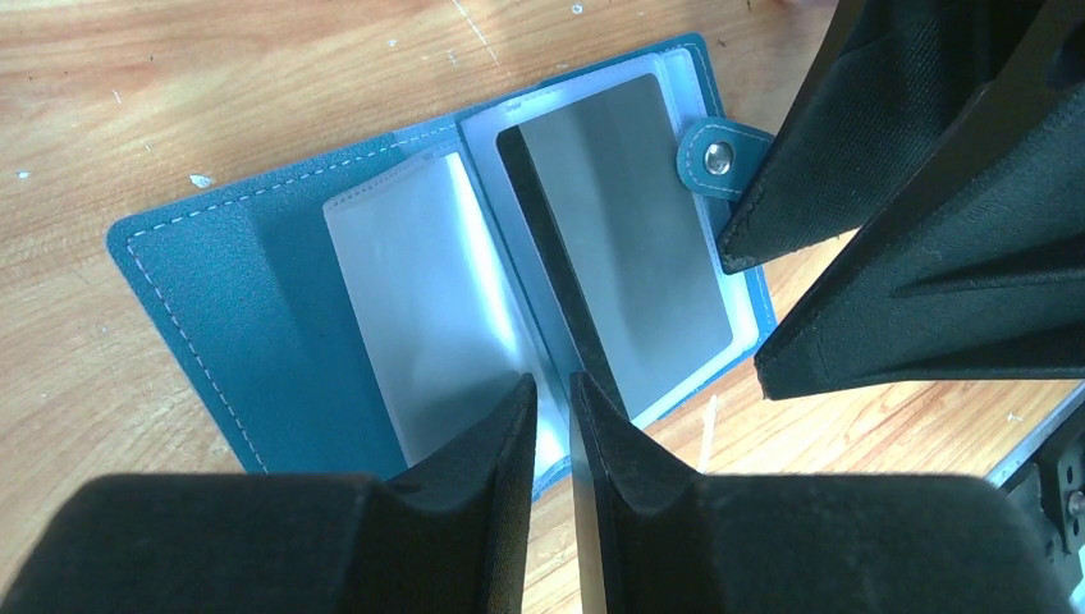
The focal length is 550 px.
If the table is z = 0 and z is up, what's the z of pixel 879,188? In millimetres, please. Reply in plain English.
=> It's 41 millimeters up.
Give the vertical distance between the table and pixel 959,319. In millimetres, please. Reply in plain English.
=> Its height is 79 millimeters.
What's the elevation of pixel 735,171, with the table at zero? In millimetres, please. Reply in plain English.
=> Its height is 17 millimeters.
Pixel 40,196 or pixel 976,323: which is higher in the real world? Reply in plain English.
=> It's pixel 976,323.
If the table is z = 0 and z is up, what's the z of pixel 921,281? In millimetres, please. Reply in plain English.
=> Its height is 77 millimeters.
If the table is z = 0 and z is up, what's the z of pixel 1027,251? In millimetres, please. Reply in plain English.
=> Its height is 89 millimeters.
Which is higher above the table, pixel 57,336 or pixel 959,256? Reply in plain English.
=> Pixel 959,256 is higher.
